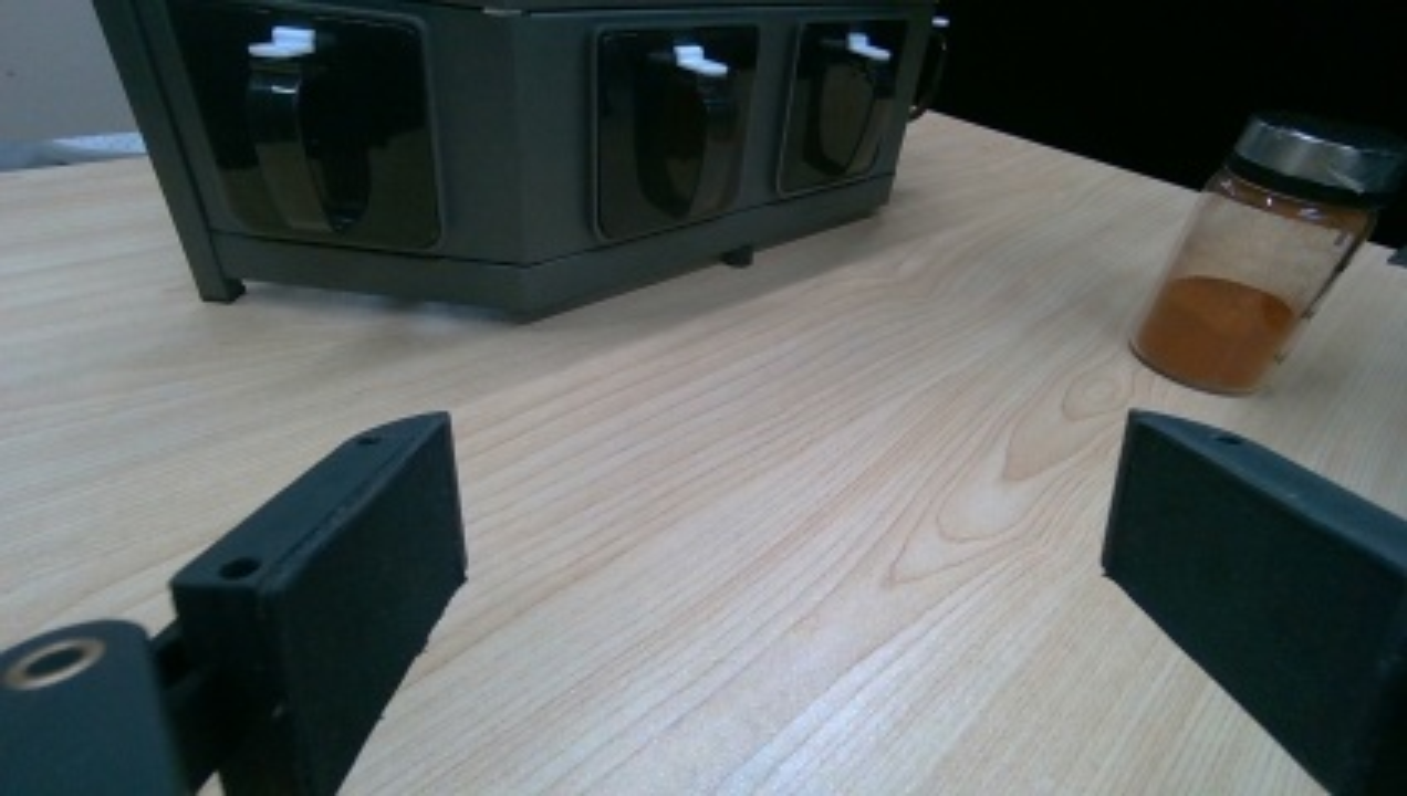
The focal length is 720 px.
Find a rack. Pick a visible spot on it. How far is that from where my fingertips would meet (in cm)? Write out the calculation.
Where the fingertips would meet: at (765, 447), depth ≈ 11.4 cm
Rack: at (499, 150), depth ≈ 26.6 cm
Ahead = object depth − fingertip depth = 26.6 − 11.4 = 15.2 cm
Right of the fingertips ≈ -8.5 cm
Down from the fingertips ≈ -9.9 cm
Straight-line distance = √(ahead² + right² + down²) = √(15.2² + (-8.5)² + (-9.9)²) = 20.0 cm
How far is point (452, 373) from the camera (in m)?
0.284
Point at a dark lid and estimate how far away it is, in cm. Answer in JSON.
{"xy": [1322, 157], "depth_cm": 25.9}
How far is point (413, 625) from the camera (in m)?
0.084
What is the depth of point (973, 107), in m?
0.936
